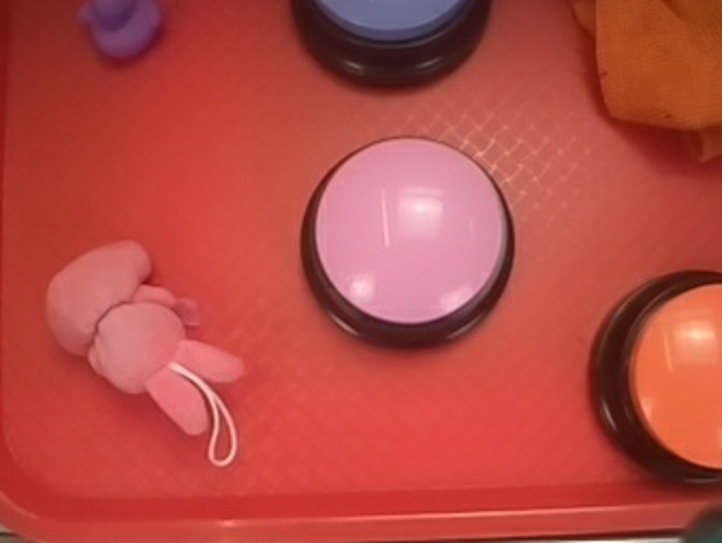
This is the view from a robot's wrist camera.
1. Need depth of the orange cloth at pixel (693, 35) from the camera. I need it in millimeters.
Roughly 276 millimeters.
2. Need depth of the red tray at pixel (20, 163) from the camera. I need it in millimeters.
It's roughly 294 millimeters from the lens.
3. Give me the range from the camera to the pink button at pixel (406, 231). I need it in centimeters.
26.3 centimeters.
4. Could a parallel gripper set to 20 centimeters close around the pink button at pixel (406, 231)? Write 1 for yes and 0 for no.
1
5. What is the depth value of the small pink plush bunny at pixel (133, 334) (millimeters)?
Close to 255 millimeters.
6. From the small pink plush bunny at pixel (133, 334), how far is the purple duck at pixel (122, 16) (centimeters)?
Approximately 13.7 centimeters.
